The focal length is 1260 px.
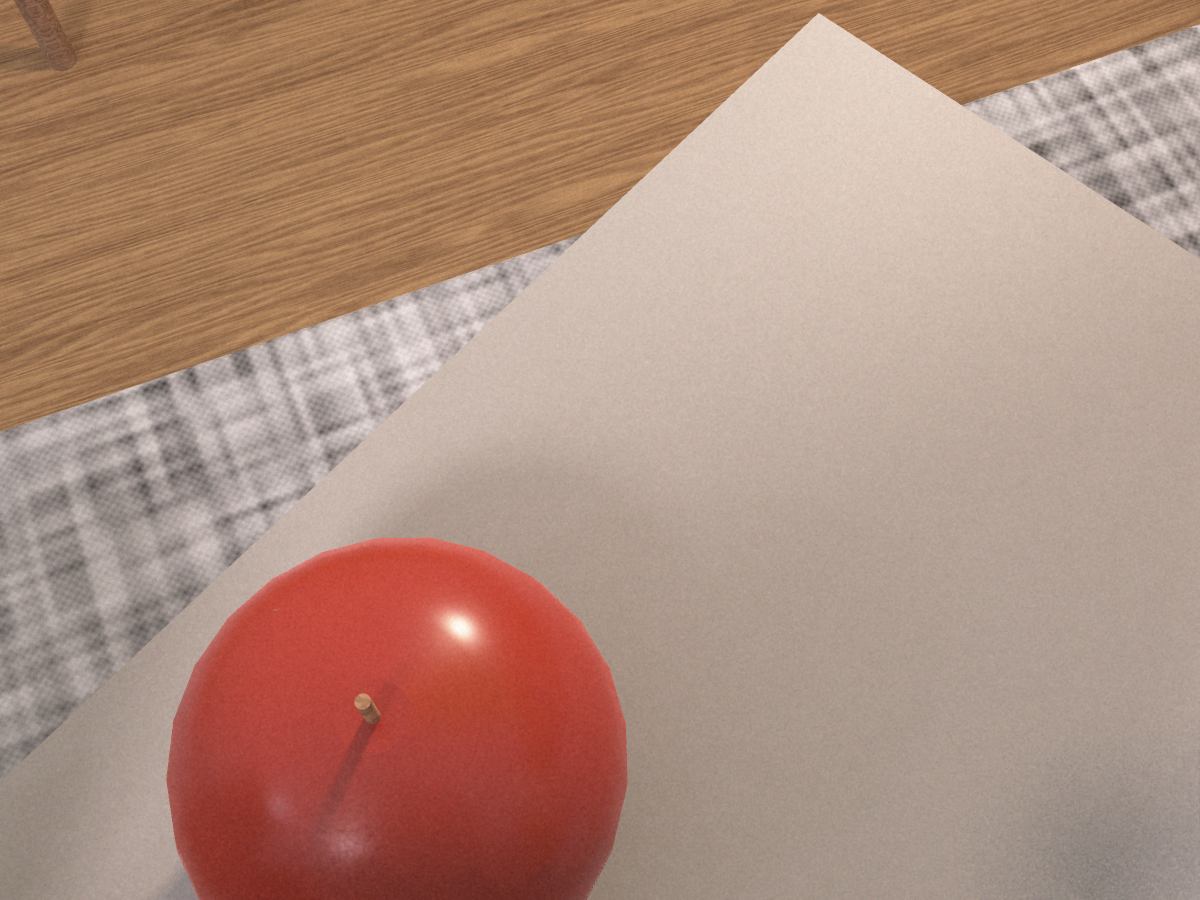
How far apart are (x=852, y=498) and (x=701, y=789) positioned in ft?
0.257

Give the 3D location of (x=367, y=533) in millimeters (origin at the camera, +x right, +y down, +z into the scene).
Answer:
(-55, 20, 296)

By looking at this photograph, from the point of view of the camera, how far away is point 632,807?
27.1 cm

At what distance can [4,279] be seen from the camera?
45.39 inches

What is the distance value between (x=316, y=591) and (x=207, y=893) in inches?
2.07

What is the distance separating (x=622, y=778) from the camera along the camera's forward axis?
0.226m

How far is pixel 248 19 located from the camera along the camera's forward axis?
4.213 feet

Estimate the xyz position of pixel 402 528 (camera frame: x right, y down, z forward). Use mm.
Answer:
(-46, 18, 297)

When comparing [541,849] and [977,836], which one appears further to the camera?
[977,836]

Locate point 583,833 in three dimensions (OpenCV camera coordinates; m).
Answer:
(-0.003, 0.065, 0.213)

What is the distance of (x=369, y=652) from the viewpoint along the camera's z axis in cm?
20.6

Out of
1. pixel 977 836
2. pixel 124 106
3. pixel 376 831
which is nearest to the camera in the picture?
pixel 376 831

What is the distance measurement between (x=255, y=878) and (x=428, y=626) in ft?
0.156

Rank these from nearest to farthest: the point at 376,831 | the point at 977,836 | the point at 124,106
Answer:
the point at 376,831, the point at 977,836, the point at 124,106

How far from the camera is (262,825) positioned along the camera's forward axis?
0.199m

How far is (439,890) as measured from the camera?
0.650ft

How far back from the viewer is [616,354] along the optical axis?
317mm

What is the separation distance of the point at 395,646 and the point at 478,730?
2.0 cm

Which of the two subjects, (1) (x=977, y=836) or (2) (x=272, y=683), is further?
(1) (x=977, y=836)

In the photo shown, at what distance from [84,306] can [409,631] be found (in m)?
1.042

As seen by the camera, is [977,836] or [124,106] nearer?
[977,836]

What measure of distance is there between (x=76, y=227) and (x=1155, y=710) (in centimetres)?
111.7

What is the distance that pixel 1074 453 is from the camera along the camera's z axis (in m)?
0.307
